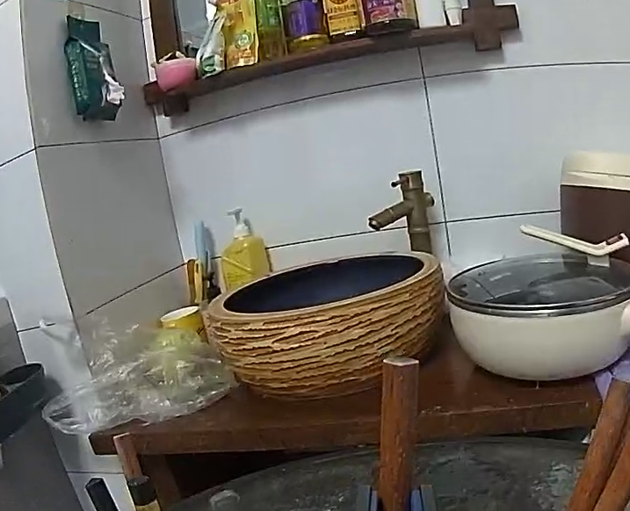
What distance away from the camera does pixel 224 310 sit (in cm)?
83.7

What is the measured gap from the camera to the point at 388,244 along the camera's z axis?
111.2 cm

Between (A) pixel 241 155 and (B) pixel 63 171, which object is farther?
(A) pixel 241 155

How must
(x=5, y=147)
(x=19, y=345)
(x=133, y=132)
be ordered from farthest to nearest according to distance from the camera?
(x=133, y=132)
(x=19, y=345)
(x=5, y=147)

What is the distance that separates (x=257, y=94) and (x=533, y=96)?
56.3 centimetres

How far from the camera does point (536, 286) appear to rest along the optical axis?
689 millimetres

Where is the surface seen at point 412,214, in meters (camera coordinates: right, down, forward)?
(0.180, -0.078, 1.001)

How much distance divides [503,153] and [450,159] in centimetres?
10.6

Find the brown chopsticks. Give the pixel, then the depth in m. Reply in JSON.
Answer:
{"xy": [603, 489], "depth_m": 0.116}

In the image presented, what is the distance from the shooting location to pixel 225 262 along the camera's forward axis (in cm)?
112.8

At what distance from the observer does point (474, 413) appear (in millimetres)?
636

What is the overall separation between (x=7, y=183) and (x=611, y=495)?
3.234 feet

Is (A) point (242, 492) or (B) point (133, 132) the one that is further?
(B) point (133, 132)

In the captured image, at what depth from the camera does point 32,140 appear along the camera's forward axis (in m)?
0.819

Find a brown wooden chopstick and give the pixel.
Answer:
(396, 428)

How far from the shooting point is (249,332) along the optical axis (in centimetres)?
75.4

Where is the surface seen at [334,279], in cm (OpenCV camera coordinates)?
(3.7, 4.6, 103.1)

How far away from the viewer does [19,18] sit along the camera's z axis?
785mm

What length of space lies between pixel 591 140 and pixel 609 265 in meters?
0.395
